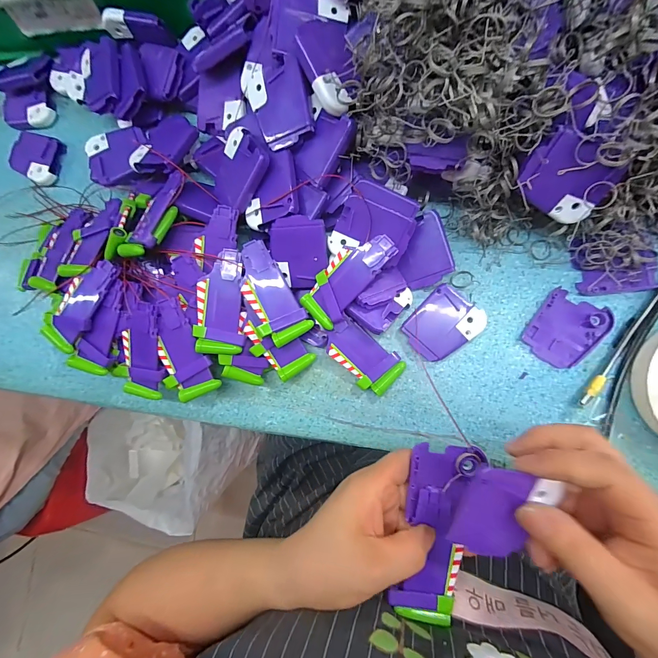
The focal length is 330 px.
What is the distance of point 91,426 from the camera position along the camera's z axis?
0.694 meters

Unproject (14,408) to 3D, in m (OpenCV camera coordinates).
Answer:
(-0.535, 0.135, 0.555)

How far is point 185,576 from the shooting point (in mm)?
256

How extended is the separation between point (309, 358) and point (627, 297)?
10.86 inches

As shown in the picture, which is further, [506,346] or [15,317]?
[15,317]

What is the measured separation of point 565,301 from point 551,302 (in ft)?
0.036

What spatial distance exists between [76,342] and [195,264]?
0.132m

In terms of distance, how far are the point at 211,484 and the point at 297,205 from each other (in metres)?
0.633

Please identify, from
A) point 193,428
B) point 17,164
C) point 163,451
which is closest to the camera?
point 17,164

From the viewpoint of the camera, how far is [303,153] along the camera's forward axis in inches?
10.86

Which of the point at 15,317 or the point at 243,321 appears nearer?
the point at 243,321

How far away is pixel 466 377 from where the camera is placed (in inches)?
11.43

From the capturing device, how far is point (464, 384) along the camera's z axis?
0.290 m

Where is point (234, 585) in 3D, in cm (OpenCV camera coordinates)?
(-6.3, 17.3, 22.0)

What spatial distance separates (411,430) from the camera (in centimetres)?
29.4

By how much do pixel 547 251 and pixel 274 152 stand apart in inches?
9.89

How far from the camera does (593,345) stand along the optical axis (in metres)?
0.270

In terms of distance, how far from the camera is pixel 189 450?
66.4 cm

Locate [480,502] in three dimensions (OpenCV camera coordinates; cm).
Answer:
(8.7, 9.9, 18.6)

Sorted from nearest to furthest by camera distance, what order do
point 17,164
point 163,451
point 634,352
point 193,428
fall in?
point 634,352
point 17,164
point 193,428
point 163,451

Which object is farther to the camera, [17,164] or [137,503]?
[137,503]

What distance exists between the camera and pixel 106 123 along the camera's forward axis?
0.353 metres

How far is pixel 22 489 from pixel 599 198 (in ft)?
2.921
